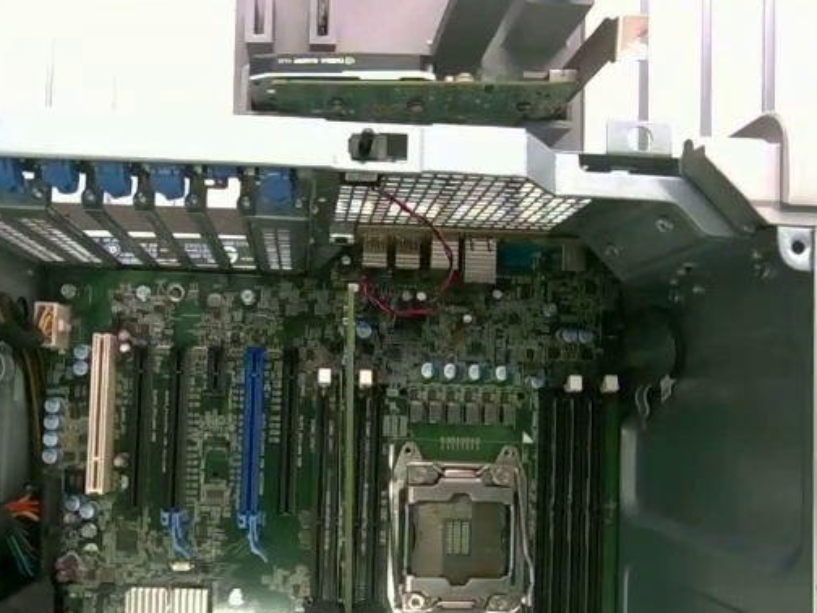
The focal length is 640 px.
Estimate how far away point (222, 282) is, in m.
0.359
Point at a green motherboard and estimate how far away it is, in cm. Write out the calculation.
Location: (274, 398)
Endpoints: (67, 494), (616, 476)
Apparent span = √((616 − 67)² + (494 − 476)²) = 549 px
Physical span ≈ 30.6 cm
Distance = focal length × physical span / apparent span = 640 × 30.6 / 549 = 35.7 cm
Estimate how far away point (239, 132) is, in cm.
20.9
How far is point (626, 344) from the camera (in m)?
0.358
